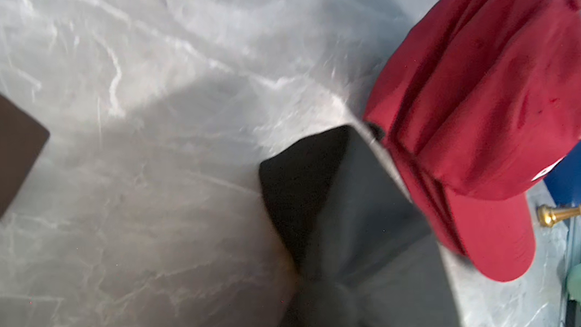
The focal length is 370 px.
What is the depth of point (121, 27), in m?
0.193
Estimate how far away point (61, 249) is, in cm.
14.9
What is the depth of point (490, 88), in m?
0.258
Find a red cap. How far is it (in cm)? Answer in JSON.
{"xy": [484, 95], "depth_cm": 26.0}
